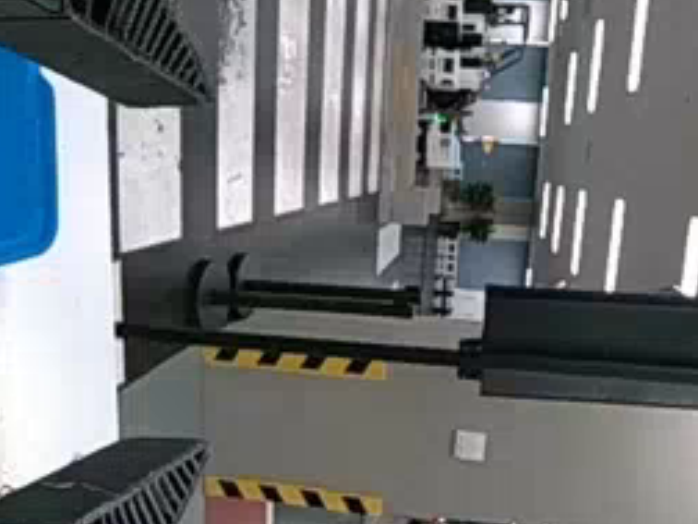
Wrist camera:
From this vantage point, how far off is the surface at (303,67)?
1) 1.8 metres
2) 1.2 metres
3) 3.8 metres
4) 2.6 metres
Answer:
3
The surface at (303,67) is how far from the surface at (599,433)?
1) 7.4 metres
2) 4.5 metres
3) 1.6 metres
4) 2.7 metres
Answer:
4
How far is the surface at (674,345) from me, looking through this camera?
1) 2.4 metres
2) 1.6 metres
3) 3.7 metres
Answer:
2
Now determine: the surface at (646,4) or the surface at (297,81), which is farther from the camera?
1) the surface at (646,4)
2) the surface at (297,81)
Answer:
1
